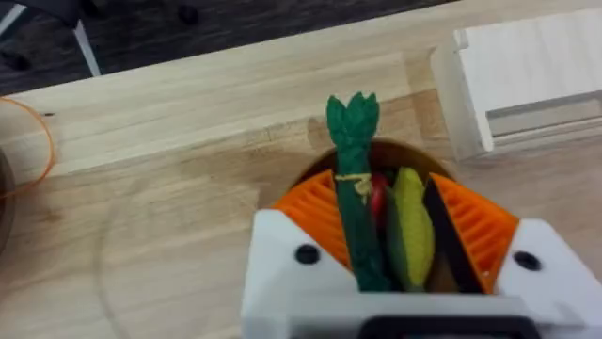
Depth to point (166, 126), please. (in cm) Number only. 33.0
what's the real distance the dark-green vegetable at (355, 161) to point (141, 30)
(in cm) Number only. 132.0
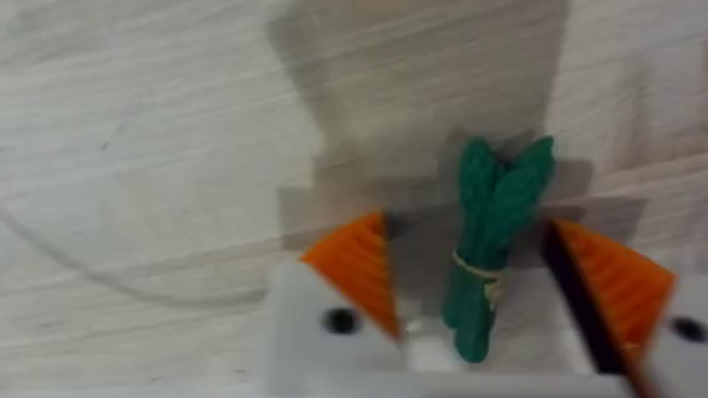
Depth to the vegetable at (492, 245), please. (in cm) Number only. 17.6
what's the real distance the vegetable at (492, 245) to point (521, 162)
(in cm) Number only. 3.4
